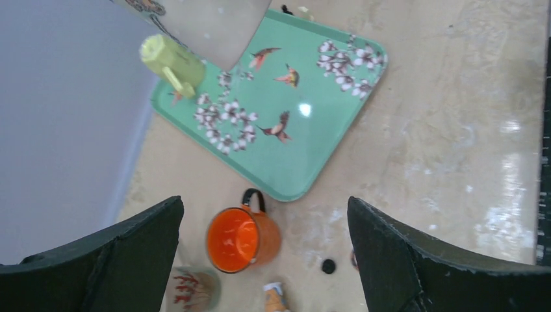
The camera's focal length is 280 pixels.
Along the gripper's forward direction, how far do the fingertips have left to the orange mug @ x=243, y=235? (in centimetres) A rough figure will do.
Roughly 13 cm.
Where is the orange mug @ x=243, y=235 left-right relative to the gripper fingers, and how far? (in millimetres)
Left by 51 mm.
